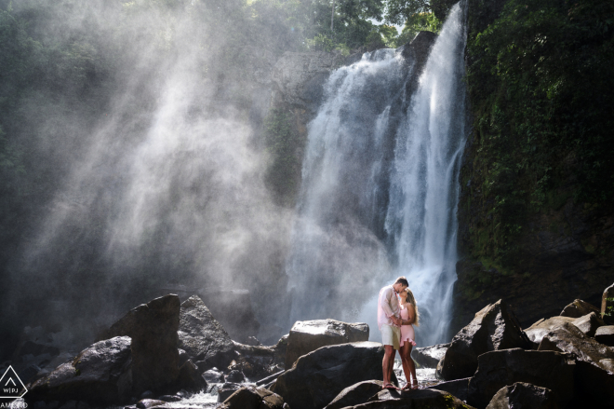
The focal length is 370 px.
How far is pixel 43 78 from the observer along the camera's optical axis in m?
18.8

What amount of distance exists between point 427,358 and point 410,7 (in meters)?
25.6

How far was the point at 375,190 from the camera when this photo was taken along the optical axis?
20006 mm

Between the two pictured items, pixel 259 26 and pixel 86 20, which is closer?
pixel 86 20

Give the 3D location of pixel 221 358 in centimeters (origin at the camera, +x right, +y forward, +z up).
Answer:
(-243, 1045, -439)

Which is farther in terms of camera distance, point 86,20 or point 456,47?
point 86,20

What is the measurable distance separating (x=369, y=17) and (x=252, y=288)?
83.7 feet

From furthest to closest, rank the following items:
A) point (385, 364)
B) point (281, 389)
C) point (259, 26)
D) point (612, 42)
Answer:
point (259, 26), point (612, 42), point (281, 389), point (385, 364)

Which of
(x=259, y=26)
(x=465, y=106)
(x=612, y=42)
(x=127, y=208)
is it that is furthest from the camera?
(x=259, y=26)

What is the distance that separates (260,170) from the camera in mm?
22218

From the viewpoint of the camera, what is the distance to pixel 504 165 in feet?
39.8

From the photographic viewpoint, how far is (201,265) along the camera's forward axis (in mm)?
19986

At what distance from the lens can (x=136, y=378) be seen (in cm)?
824

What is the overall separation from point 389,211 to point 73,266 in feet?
51.9

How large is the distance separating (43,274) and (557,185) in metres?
21.3

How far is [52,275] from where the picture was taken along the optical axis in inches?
690

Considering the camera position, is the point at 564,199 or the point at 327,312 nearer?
the point at 564,199

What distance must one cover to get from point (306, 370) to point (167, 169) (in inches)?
688

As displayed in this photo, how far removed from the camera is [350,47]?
29679 millimetres

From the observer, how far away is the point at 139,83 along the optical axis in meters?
22.4

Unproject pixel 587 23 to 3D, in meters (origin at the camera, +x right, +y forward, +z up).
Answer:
(7.90, 10.25, 5.08)

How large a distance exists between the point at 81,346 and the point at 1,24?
1567 cm

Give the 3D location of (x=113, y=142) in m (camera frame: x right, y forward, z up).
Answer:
(-10.84, 20.63, 3.50)
